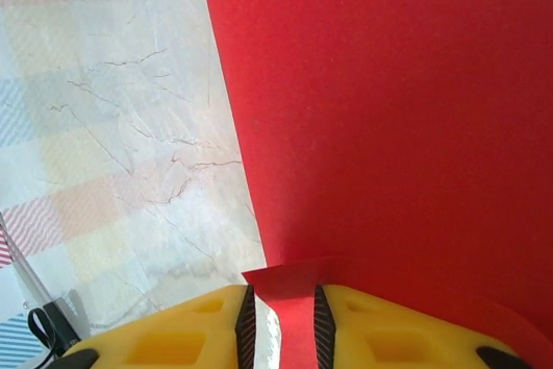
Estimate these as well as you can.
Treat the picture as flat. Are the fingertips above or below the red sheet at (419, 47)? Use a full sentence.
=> The fingertips appear below the red sheet at (419, 47) in the picture.
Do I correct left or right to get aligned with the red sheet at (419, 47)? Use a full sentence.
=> Compared with the jaws, the red sheet at (419, 47) is off to the right.
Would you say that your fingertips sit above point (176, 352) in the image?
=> Yes.
